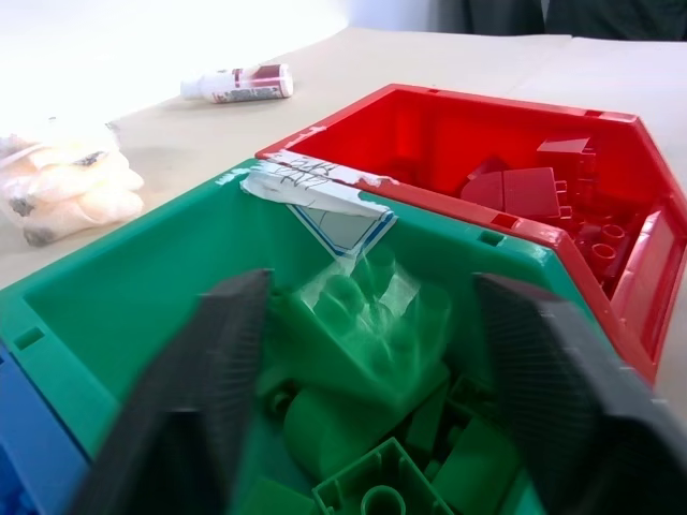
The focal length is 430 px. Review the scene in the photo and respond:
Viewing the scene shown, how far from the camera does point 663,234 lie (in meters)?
0.195

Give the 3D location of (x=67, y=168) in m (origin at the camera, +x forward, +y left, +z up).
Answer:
(0.300, 0.198, 0.064)

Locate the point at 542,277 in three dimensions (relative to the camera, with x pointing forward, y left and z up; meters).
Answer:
(0.131, -0.062, -0.006)

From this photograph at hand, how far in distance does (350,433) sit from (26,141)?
0.329m

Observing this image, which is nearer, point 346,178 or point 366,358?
point 366,358

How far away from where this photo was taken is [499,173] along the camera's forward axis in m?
0.212

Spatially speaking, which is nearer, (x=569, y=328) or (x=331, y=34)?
(x=569, y=328)

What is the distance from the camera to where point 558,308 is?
7.4cm

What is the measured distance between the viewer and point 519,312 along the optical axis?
0.264 ft

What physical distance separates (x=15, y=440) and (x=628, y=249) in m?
0.232

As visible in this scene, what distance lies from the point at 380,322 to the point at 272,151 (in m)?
0.114

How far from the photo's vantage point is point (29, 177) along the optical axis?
313 millimetres

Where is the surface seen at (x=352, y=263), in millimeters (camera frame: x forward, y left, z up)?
(172, -4, -2)

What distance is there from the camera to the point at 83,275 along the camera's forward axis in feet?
0.504

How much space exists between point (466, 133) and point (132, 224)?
0.195 metres

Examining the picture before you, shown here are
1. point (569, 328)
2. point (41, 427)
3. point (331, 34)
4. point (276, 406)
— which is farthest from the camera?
point (331, 34)

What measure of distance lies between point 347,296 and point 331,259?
5.1cm

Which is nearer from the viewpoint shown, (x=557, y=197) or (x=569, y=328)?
(x=569, y=328)

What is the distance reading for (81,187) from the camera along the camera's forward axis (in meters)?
0.302

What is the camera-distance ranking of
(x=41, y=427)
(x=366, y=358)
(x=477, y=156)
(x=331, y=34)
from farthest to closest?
(x=331, y=34)
(x=477, y=156)
(x=366, y=358)
(x=41, y=427)

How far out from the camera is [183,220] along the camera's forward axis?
0.177m

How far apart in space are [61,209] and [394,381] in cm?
29.4

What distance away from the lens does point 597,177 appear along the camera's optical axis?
221mm
